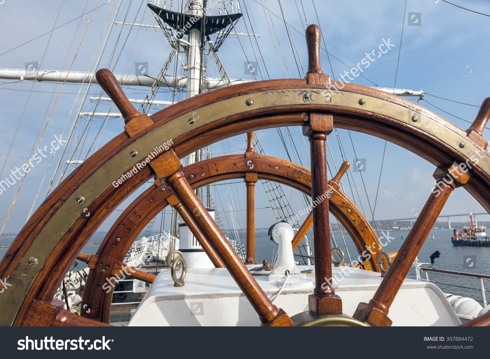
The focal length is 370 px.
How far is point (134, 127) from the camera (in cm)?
108.3
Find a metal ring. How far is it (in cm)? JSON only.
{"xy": [175, 269], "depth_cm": 148.1}
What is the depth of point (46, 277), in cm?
101.4
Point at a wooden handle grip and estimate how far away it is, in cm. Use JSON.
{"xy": [116, 94], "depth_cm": 112.9}
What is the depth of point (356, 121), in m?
1.166
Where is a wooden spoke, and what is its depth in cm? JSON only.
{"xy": [320, 185], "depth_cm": 111.7}
